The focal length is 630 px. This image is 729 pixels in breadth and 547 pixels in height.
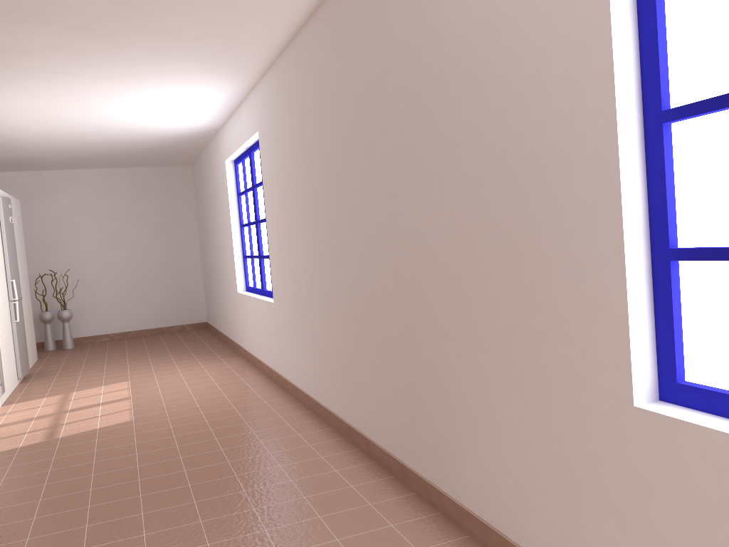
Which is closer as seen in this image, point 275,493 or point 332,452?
point 275,493

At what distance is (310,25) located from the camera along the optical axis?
370 cm

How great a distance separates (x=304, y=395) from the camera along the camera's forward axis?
15.2 ft

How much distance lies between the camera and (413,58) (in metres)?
2.53

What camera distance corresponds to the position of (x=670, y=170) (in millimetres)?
1557

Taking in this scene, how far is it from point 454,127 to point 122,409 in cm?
384

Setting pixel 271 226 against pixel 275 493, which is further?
pixel 271 226

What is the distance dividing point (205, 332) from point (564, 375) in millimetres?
7911

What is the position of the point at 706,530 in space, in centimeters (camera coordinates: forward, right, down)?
(143, 78, 58)

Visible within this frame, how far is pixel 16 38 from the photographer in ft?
11.9

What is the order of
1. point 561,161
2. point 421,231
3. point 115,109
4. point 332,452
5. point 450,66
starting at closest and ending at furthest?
point 561,161
point 450,66
point 421,231
point 332,452
point 115,109

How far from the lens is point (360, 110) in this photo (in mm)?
3112

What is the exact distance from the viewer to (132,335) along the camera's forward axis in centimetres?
934

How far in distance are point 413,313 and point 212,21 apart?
2.13 m

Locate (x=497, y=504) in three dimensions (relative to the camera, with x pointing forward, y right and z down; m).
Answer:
(2.27, 0.48, 0.83)

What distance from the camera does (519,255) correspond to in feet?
6.56

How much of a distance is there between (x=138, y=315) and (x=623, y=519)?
8.69 metres

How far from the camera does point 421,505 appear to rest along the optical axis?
9.11 feet

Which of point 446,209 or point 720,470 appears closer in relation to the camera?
point 720,470

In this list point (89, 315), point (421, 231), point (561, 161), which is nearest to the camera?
point (561, 161)

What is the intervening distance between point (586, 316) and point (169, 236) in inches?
338

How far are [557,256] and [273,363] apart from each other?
13.3ft

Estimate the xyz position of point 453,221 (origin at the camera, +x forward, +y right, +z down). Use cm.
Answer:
(237, 33, -20)
